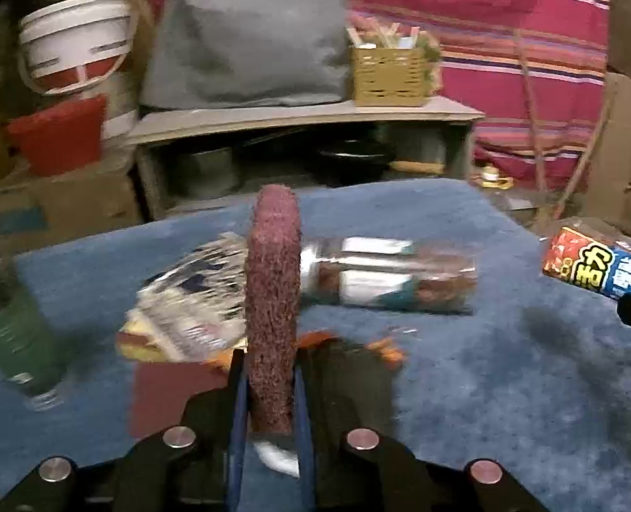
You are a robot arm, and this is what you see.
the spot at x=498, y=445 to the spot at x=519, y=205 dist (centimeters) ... 148.0
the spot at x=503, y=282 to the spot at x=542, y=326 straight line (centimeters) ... 6.6
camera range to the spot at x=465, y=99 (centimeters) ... 125.9
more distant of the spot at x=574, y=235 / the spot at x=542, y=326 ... spot at x=542, y=326
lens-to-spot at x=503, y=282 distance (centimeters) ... 36.3
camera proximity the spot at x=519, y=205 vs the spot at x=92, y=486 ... spot at x=92, y=486
